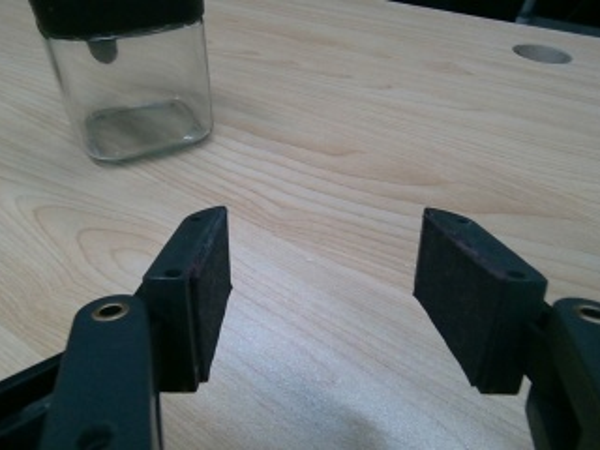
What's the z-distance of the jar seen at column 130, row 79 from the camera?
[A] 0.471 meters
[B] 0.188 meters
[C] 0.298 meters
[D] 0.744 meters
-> [B] 0.188 meters
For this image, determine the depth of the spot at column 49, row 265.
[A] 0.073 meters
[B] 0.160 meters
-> [B] 0.160 meters
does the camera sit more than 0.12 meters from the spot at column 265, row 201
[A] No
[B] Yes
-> [B] Yes
